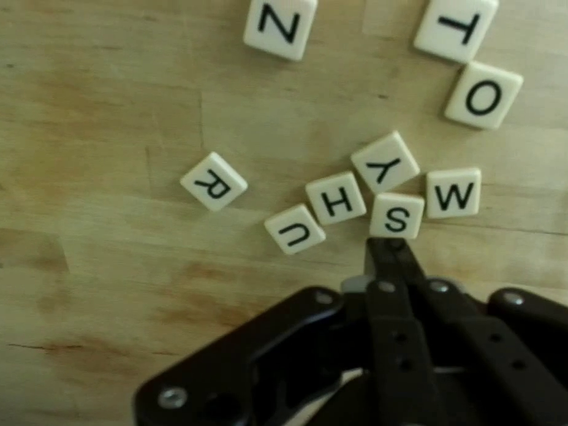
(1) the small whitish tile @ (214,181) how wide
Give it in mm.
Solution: Approximately 19 millimeters.
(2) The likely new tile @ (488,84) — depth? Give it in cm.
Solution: Looks like 14.2 centimeters.
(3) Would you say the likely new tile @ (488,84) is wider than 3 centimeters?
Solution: no
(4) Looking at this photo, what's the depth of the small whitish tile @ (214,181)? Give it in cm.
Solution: Its depth is about 16.8 centimeters.
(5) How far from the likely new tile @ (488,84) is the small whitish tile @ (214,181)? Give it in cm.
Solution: Roughly 9.9 centimeters in a straight line.
